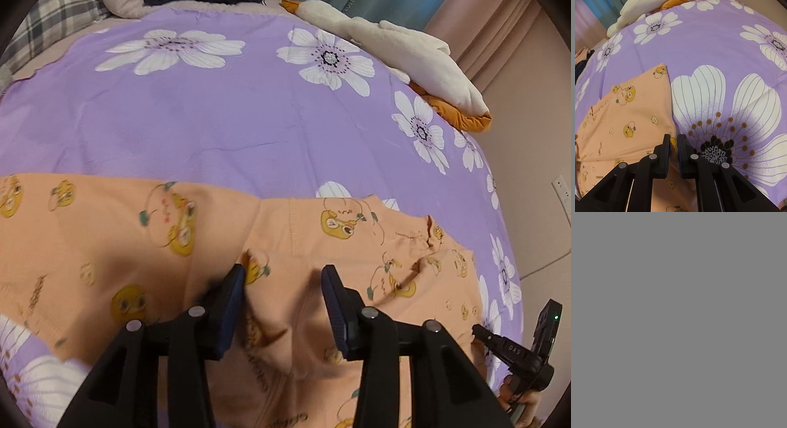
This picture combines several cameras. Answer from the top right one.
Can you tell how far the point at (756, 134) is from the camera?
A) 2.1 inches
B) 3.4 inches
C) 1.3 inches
B
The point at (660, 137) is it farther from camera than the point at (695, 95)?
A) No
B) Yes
A
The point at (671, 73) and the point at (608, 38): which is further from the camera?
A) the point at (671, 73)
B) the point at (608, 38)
B
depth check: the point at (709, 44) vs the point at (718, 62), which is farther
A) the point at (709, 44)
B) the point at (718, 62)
A
